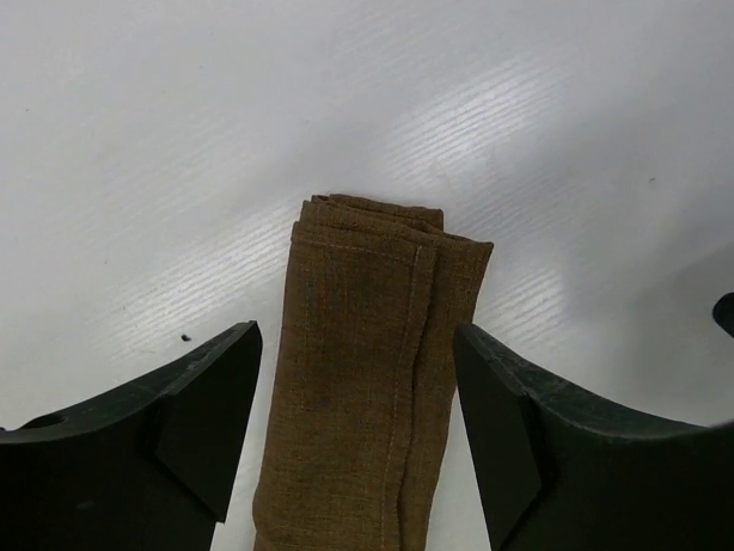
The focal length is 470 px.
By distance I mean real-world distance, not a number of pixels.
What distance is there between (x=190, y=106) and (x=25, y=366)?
0.168 metres

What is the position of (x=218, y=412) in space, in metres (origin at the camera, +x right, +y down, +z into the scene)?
(-0.035, 0.033, 0.111)

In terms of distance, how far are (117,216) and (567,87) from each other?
23.6 centimetres

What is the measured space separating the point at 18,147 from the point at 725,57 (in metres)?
0.355

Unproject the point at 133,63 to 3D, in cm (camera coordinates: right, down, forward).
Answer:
(-11.6, -10.5, 23.4)

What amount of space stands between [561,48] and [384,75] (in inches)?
3.42

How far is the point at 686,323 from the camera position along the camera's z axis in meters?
0.239

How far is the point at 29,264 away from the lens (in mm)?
249

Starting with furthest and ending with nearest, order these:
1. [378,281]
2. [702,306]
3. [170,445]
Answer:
1. [702,306]
2. [378,281]
3. [170,445]

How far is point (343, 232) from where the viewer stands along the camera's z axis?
213 millimetres

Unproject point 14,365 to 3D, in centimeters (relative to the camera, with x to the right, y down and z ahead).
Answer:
(-19.3, 4.9, 25.6)

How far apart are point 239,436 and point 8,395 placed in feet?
0.687

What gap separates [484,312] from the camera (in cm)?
24.2

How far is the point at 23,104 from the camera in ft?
0.782

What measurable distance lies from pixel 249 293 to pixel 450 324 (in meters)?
0.105

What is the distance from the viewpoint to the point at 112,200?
0.796 feet

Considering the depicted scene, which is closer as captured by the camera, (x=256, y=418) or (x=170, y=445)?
(x=170, y=445)

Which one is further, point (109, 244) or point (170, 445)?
point (109, 244)

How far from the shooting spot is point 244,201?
0.240 m

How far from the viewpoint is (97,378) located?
0.256 metres

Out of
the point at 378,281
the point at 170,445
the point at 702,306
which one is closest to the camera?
the point at 170,445

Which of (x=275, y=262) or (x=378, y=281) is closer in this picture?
(x=378, y=281)

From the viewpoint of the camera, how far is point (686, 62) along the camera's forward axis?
224mm
